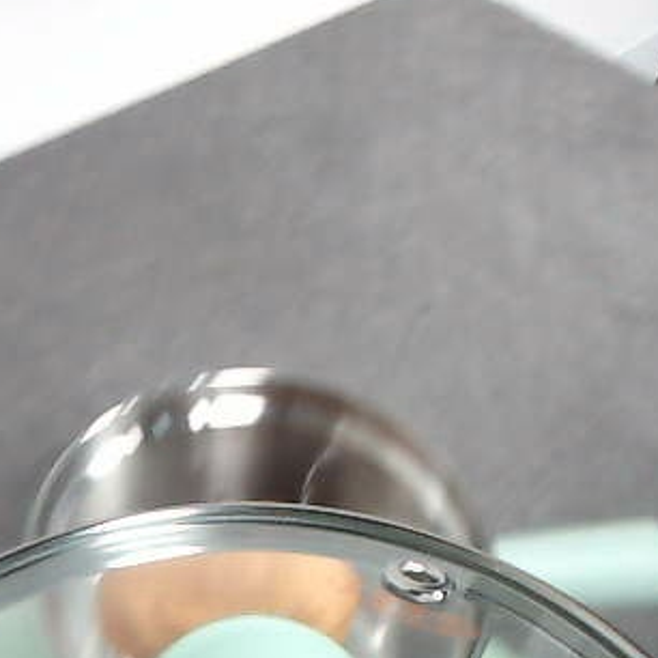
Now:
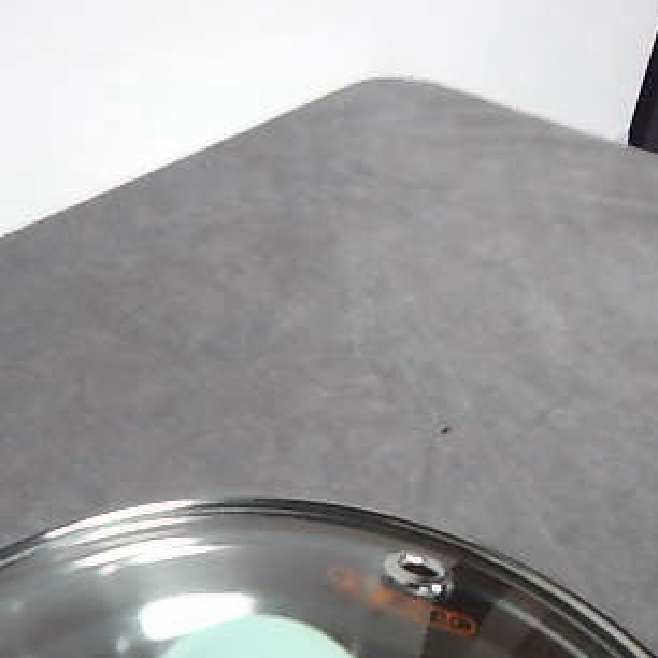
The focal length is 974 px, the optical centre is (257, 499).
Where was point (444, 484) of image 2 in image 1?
[415, 349]
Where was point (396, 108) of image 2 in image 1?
[440, 13]
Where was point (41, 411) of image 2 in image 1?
[130, 267]
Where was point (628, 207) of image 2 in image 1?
[616, 129]
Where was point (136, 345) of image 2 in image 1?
[202, 219]
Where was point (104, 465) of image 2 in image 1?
[173, 312]
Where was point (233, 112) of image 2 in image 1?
[298, 11]
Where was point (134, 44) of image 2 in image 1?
out of view
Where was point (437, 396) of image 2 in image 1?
[424, 281]
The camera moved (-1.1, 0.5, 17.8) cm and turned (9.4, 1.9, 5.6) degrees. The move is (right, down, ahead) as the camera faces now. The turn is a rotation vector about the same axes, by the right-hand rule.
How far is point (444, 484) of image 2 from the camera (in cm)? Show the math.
Same point in image 1: (415, 349)
Lens distortion: small
With the camera's turn undone = (415, 349) rotated by (-9.4, -1.9, -5.6) degrees = (373, 497)
Shift in x = 373 − 444 = -71 px
Pixels from centre = 373 − 257 = 116 px
Depth = (focal length × move right − pixels from centre × move ahead) ÷ shift = (974 × (-1.1) − 116 × 17.8) ÷ (-71) = (-1071.4 − 2064.8) ÷ (-71) = -3136.2 ÷ (-71) = 44.2 cm
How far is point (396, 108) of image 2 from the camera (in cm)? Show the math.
Same point in image 1: (440, 13)
Lens distortion: small
With the camera's turn undone = (440, 13) rotated by (-9.4, -1.9, -5.6) degrees = (359, 188)
Shift in y = 188 − 108 = 80 px
Pixels from centre = 188 − 499 = -311 px
Depth = (focal length × move down − pixels from centre × move ahead) ÷ shift = (974 × 0.5 − (-311) × 17.8) ÷ 80 = (487 − (-5535.8)) ÷ 80 = 6022.8 ÷ 80 = 75.3 cm
